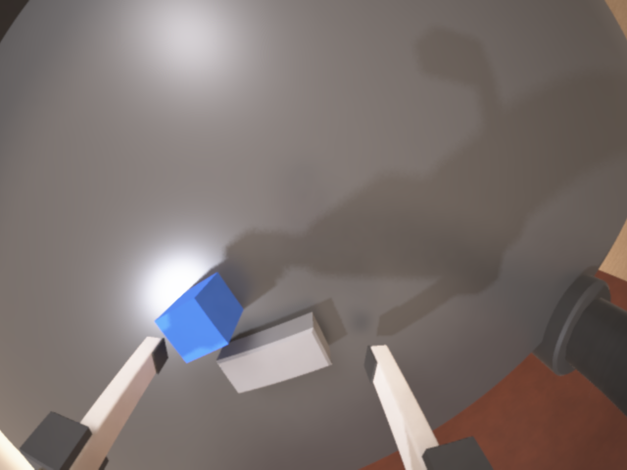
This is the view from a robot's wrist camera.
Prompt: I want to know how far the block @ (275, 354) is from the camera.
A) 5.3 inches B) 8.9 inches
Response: A

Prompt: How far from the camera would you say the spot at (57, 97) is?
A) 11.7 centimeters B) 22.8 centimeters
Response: A

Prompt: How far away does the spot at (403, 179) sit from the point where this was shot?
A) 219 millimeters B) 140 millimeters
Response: B

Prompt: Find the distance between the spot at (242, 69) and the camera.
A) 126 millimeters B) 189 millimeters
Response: A

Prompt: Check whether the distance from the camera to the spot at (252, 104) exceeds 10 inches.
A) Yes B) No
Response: B

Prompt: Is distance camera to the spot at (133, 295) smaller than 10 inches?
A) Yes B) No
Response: A

